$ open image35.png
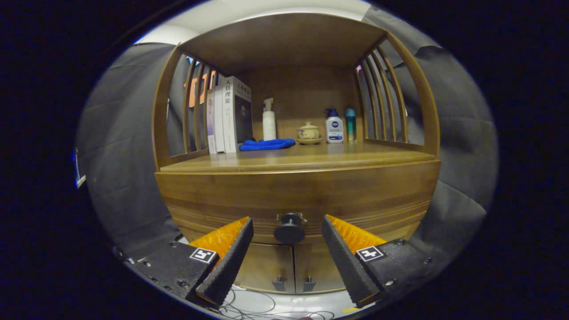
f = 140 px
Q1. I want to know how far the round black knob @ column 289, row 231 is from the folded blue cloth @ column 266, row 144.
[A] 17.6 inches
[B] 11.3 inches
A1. B

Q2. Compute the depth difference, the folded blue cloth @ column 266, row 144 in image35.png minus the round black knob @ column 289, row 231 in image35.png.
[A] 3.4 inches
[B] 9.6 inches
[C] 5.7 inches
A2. B

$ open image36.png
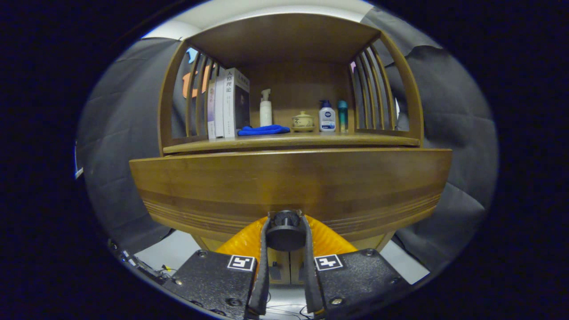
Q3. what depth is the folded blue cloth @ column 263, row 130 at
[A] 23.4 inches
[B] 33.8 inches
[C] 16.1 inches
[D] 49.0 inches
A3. C

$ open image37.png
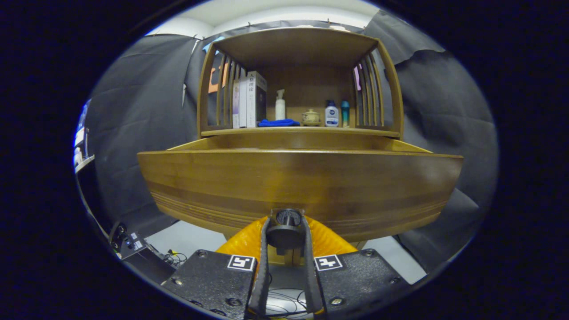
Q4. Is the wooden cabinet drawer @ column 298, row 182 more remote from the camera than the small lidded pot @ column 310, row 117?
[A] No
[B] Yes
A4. A

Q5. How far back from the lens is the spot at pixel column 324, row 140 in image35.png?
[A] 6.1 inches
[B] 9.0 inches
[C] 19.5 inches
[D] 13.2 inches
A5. C

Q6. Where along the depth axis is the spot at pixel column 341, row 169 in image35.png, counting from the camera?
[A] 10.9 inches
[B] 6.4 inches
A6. B

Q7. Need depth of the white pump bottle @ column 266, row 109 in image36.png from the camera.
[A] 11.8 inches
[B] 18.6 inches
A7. B

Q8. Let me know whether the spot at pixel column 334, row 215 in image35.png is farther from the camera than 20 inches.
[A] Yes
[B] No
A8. B

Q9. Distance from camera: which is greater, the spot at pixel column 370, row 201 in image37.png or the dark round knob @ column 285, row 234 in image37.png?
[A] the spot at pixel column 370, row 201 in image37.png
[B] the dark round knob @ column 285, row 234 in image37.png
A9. A

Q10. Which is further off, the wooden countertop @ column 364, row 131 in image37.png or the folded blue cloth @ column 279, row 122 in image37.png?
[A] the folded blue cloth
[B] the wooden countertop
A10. A

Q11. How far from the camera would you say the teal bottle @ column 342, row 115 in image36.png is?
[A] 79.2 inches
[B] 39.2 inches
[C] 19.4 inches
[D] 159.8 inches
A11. C

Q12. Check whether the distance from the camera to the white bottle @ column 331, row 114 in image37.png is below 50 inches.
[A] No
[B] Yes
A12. B

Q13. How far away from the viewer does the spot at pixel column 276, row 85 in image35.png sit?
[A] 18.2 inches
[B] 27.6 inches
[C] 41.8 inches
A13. A

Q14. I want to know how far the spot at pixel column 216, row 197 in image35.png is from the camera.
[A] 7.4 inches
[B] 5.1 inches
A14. A

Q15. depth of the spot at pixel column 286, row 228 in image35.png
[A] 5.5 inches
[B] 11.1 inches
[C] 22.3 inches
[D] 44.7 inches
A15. A

